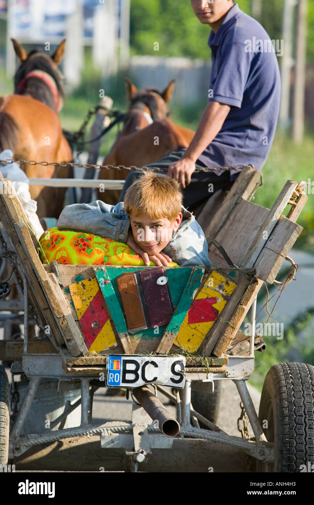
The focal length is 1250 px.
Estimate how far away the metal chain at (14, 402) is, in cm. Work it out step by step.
Opposite edges: (13, 375), (12, 423)
Physical size: about 28.5 cm
Size in pixels = sqrt((13 - 12)^2 + (423 - 375)^2) = 48 px
Distance = focal length * physical size / size in pixels = 1250 * 28.5 / 48 = 742.2 cm
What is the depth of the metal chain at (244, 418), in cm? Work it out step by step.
Opposite edges: (241, 401), (243, 438)
Physical size: about 22.8 cm
Size in pixels = sqrt((243 - 241)^2 + (438 - 401)^2) = 37 px
Distance = focal length * physical size / size in pixels = 1250 * 22.8 / 37 = 770.3 cm
